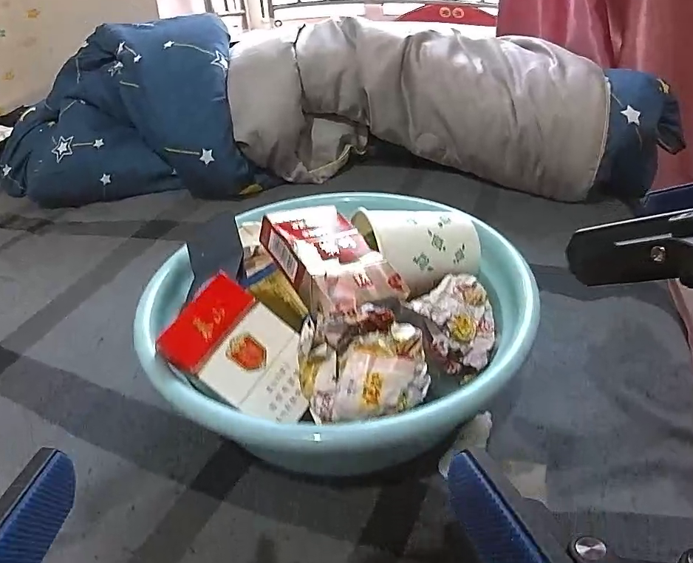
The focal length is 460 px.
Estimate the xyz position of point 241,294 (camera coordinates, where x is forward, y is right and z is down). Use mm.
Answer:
(250, -59, 7)

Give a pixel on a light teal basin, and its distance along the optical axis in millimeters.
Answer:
(517, 321), 254 millimeters

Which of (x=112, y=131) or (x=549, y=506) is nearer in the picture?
(x=549, y=506)

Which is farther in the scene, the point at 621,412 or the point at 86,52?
the point at 86,52

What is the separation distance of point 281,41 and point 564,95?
16.39 inches

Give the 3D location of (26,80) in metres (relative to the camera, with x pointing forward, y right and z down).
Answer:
(1.346, -1.211, -0.849)

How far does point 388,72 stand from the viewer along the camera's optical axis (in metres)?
0.604

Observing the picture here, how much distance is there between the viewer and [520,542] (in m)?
0.074

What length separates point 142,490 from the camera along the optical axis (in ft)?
0.813

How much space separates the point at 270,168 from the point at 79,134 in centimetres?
36.5

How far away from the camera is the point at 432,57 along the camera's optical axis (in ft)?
1.935

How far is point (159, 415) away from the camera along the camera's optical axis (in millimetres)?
306

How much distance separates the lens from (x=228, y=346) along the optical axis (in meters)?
0.236

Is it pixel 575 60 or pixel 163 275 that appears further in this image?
pixel 575 60

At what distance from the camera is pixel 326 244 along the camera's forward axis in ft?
0.895

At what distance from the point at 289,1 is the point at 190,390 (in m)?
1.986

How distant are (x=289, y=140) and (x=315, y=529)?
0.539 meters

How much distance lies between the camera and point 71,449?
0.271m

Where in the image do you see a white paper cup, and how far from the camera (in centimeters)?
(421, 247), 29.8 centimeters
